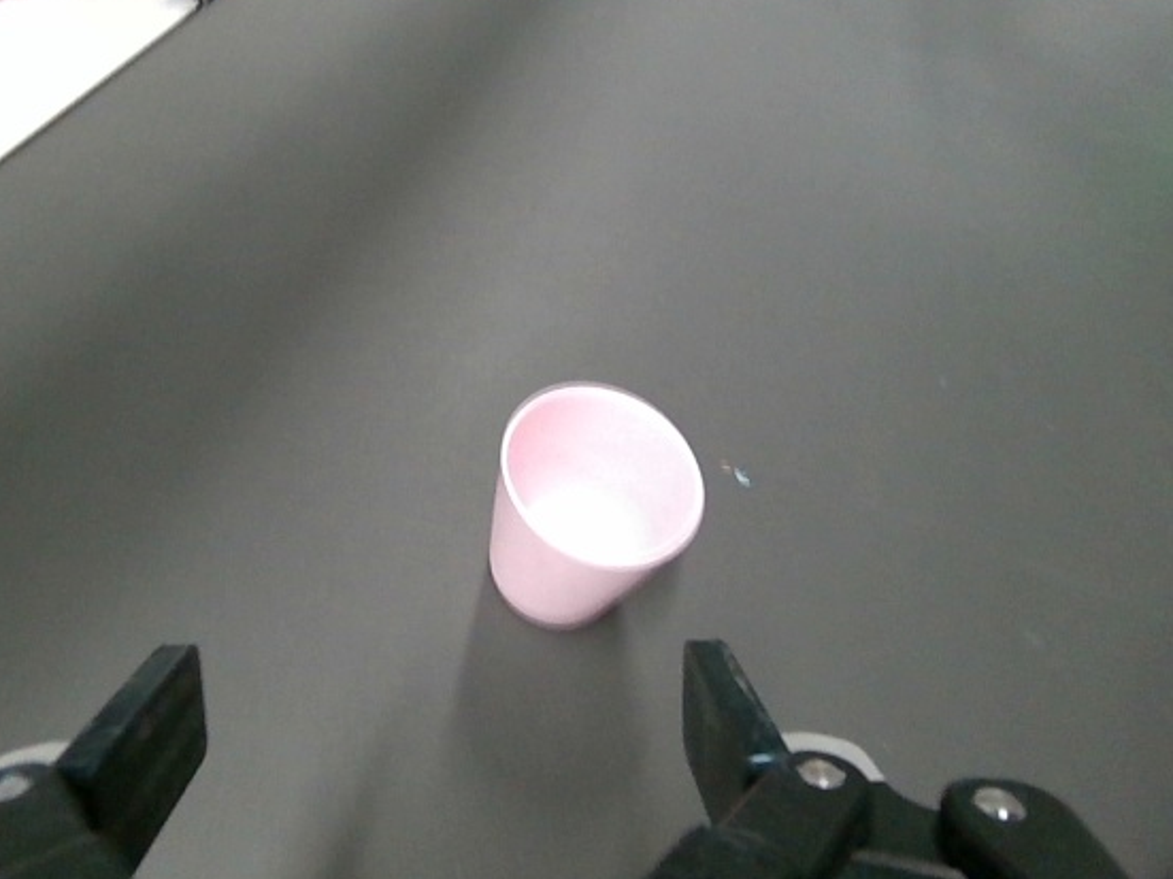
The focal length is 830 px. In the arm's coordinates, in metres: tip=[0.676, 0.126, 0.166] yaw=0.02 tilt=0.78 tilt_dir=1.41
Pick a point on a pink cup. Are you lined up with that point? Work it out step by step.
Pink cup: at (599, 488)
Going straight down, the gripper lands at: (396, 844)
Offset right in the picture ≈ 0.075 m
Offset up in the picture ≈ 0.129 m
Picture right, in the arm's axes = (cos(yaw), sin(yaw)) = (cos(0.02), sin(0.02)) = (1.000, 0.020)
Picture up, in the arm's axes = (-sin(yaw), cos(yaw)) = (-0.020, 1.000)
Move = offset right × picture right + offset up × picture up = 0.075 × (1.000, 0.020) + 0.129 × (-0.020, 1.000) = (0.072, 0.131) m
New position = tip + move = (0.676, 0.126) + (0.072, 0.131) = (0.748, 0.257) m
Length of the move = √(0.072² + 0.131²) = 0.149 m
Lined up (within 0.02 m)? 0.149 ≥ 0.02, so no
